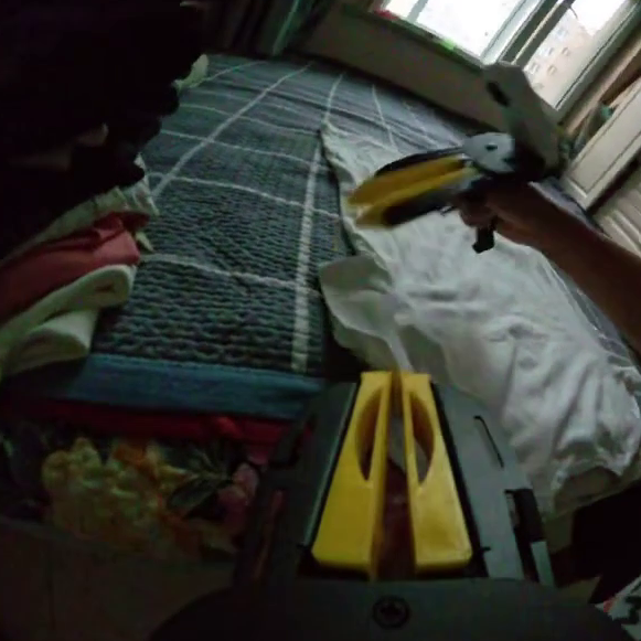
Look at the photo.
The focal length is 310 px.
How do point (434, 105) and point (399, 127) compare, which is closer to the camera?
[A] point (399, 127) [B] point (434, 105)
=> A
Please compute the straight-line distance between point (466, 278) and point (434, 105).
[A] 216.4 cm [B] 118.7 cm
=> A
Along the viewing direction, how far away is point (466, 278)?
[A] 33.8 cm [B] 67.5 cm [C] 47.8 cm
=> C
